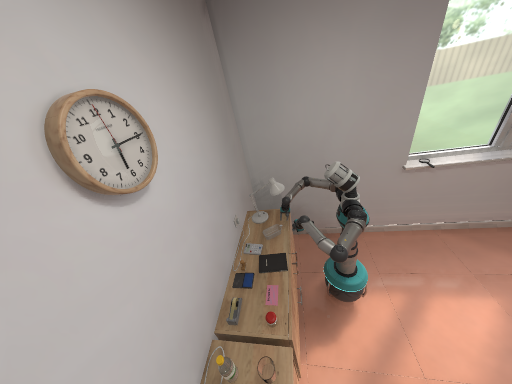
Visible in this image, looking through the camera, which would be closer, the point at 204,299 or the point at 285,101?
the point at 204,299

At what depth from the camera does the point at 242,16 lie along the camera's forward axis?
1401 millimetres

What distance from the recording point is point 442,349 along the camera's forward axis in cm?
139.1

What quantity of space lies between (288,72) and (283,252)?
4.888 feet

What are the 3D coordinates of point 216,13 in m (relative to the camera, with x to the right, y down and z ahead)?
(-0.303, -1.368, 1.412)

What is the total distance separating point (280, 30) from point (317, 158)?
1.133m

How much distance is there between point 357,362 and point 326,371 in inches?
9.85

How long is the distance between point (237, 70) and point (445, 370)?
9.116 feet

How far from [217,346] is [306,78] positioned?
2003 millimetres

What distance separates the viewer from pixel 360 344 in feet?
4.945

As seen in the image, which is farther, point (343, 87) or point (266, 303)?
point (343, 87)

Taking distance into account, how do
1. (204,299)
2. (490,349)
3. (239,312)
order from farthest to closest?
1. (490,349)
2. (239,312)
3. (204,299)

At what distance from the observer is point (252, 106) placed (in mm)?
1750

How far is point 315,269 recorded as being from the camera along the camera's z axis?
211.9cm

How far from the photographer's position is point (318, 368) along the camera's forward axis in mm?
1441

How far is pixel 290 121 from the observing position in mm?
1779

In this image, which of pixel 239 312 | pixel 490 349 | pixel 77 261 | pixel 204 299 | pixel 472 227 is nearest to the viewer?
pixel 77 261

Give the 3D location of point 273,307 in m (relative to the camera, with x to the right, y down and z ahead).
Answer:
(0.107, 0.704, 1.123)

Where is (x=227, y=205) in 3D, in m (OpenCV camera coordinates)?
(-0.224, 0.106, 1.451)

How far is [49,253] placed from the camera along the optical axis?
1.354 ft

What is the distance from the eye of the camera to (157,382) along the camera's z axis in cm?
66.3

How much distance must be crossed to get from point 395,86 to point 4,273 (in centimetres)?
224.2
